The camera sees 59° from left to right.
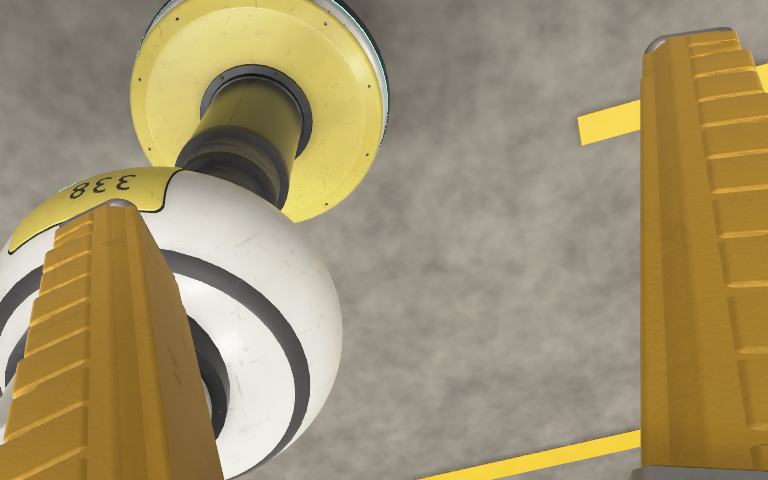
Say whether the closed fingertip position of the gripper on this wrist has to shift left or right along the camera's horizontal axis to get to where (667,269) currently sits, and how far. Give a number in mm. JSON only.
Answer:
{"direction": "right", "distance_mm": 34}

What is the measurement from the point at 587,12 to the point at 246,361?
44.55 inches

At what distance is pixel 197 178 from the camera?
0.611 m

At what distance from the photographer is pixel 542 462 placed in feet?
6.688

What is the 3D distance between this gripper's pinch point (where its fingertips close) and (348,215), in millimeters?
1454

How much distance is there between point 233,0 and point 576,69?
2.423 ft

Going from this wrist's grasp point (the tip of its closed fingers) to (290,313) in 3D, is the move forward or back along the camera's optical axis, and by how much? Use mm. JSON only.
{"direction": "forward", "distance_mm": 426}

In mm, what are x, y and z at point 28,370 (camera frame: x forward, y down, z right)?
(108, 21, -56)

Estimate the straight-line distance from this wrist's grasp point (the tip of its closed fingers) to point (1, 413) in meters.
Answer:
0.404

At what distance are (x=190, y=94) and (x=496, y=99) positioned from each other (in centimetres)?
65.4

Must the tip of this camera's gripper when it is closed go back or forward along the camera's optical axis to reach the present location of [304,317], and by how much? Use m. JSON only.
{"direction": "forward", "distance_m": 0.437}

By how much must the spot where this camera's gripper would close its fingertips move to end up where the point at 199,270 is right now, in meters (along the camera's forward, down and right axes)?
(0.387, 0.041, -0.151)

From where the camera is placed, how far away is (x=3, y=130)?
1.494m

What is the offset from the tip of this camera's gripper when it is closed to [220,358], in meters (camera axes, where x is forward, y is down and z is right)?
(0.393, 0.114, -0.136)

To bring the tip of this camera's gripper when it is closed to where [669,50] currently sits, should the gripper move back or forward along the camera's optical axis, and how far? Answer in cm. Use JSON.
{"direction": "back", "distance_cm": 2.6}

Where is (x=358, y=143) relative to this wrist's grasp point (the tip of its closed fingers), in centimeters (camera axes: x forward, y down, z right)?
(107.3, -15.8, -4.8)

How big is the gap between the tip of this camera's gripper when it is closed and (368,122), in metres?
1.073

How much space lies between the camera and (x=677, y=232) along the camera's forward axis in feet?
0.299

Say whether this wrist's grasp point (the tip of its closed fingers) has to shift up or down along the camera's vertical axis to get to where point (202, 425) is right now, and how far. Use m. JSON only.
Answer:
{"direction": "down", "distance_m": 0.048}

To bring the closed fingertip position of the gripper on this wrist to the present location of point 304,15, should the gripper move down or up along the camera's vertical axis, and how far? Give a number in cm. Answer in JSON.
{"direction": "up", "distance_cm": 35.4}
